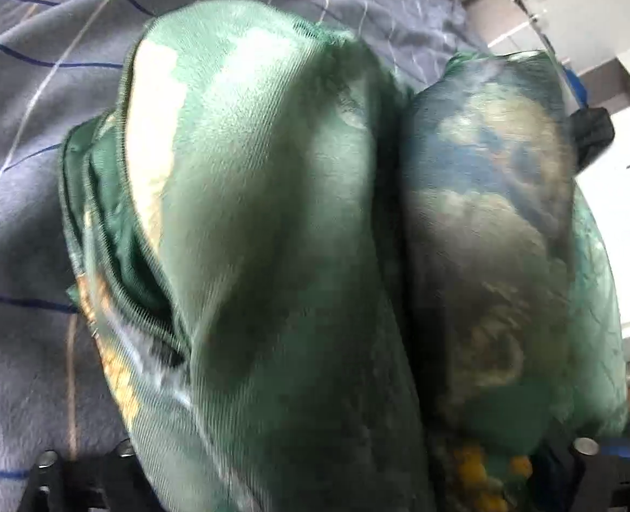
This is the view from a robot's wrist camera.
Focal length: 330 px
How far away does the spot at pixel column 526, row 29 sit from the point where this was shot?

107.5 centimeters

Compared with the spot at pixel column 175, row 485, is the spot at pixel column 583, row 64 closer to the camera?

nope

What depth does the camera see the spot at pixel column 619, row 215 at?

138.7 centimeters

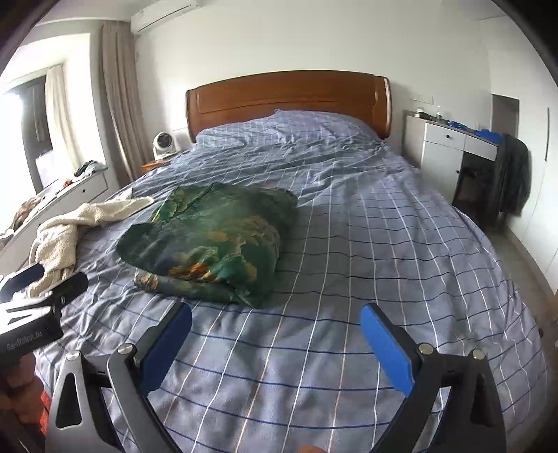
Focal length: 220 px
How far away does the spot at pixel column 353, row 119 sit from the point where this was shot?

128.3 centimeters

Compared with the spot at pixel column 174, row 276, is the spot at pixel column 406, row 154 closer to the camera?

nope

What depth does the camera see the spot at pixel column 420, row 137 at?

119.4 centimeters

